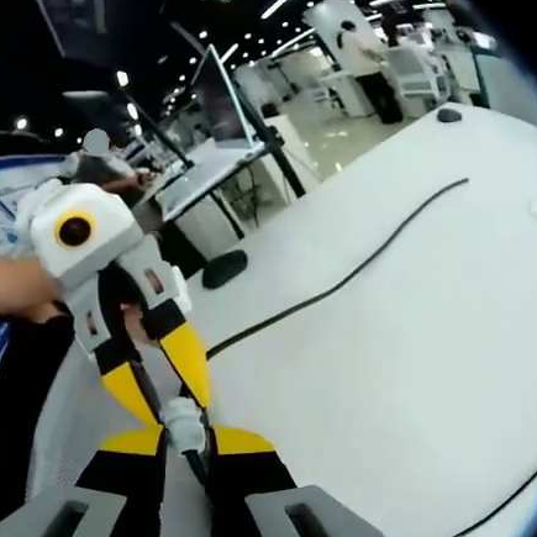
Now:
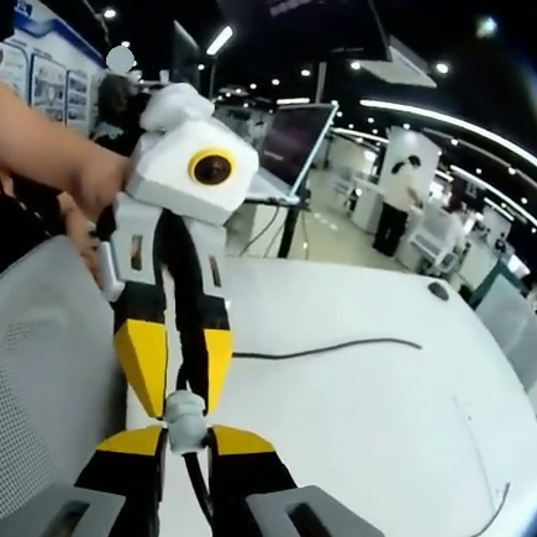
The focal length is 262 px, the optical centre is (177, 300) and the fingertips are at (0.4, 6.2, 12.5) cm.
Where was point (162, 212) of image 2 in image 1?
[98, 275]
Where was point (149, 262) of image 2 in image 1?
[102, 323]
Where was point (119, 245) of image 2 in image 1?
[79, 328]
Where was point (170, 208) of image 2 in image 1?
[97, 268]
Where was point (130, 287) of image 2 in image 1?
[97, 352]
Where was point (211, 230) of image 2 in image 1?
[138, 250]
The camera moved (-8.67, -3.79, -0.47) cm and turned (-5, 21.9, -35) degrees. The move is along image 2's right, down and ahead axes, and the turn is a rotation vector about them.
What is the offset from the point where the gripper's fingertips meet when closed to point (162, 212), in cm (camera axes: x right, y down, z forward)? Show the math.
Match in image 1: (98, 275)
Lens distortion: small
Without the rotation = (98, 275) rotated by (5, -21.9, 35) degrees = (18, 161)
Parallax in x = 18 - 162 = -144 px
Pixels from centre = 18 - 177 = -159 px
Depth = (focal length × move right - pixels from centre × move ahead) / parallax = (262 × (-8.67) - (-159) × (-0.47)) / (-144) = (-2271.54 - 74.73) / (-144) = -2346.27 / (-144) = 16.3 cm
Right of the camera ≈ -0.9 cm
Down from the camera ≈ -5.7 cm
From the fingertips = (right, down, depth) - fingertips = (-0.9, -5.7, 16.3) - (0.4, 6.2, 12.5) = (-1.3, -11.9, 3.8) cm
Between the fingers? no
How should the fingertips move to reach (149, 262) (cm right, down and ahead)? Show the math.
Match in image 1: (102, 323)
Lens distortion: small
Without the rotation = (102, 323) rotated by (5, -21.9, 35) degrees = (-12, 212)
Parallax in x = -12 - 149 = -161 px
Pixels from centre = -12 - 177 = -189 px
Depth = (focal length × move right - pixels from centre × move ahead) / parallax = (262 × (-8.67) - (-189) × (-0.47)) / (-161) = (-2271.54 - 88.83) / (-161) = -2360.37 / (-161) = 14.7 cm
Right of the camera = (x - centre x) × depth / focal length = (149 - 177) × 14.7 / 262 = -1.6 cm
Down from the camera = (y - centre y) × depth / focal length = (262 - 300) × 14.7 / 262 = -2.1 cm
From the fingertips = (right, down, depth) - fingertips = (-1.6, -2.1, 14.7) - (0.4, 6.2, 12.5) = (-2.0, -8.3, 2.2) cm
Between the fingers? no
